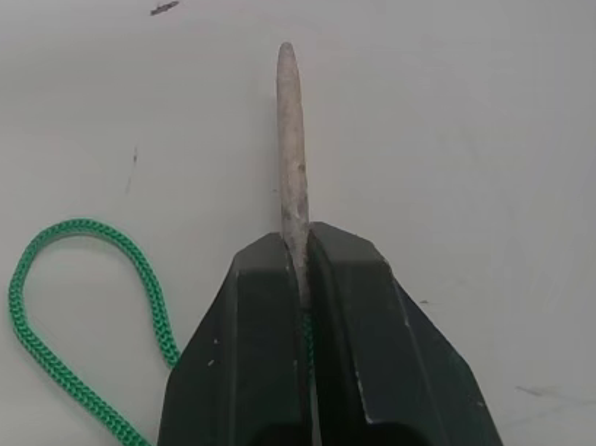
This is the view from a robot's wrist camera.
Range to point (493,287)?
From the lens, point (493,287) is about 10.2cm away.
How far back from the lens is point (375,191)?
The estimated depth of point (375,191) from the camera is 11.1cm.
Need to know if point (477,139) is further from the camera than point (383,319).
yes
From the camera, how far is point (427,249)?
Point (427,249) has a depth from the camera of 10.6cm.
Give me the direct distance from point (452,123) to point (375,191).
The distance from point (452,123) to point (375,191) is 2.3cm.
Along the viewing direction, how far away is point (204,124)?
The distance between the lens and point (204,124) is 12.0cm.
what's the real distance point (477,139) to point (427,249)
Measured point to point, point (477,139) and point (427,249) are 2.7cm apart.
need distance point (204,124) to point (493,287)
The segment joining point (204,124) and point (493,287) has a length of 6.4cm.
